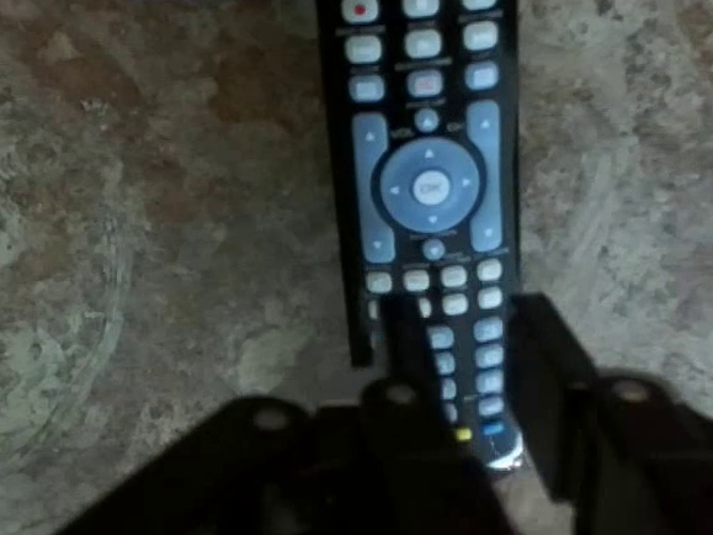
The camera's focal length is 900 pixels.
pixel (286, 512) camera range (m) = 0.12
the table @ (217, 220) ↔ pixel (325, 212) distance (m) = 0.03
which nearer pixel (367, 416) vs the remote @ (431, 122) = pixel (367, 416)
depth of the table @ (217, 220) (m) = 0.26
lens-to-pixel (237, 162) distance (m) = 0.25
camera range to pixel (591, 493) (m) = 0.13
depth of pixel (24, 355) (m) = 0.27
